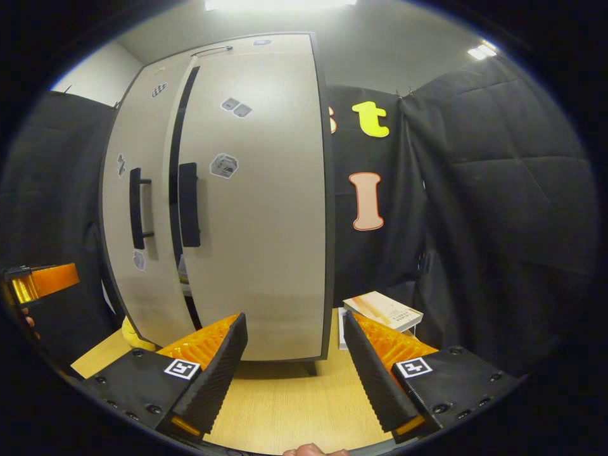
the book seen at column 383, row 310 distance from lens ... 59.4 centimetres.
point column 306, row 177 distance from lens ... 30.1 centimetres.
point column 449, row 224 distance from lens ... 73.2 centimetres.
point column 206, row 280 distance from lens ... 27.6 centimetres.
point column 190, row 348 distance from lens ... 7.9 centimetres.
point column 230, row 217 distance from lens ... 27.6 centimetres.
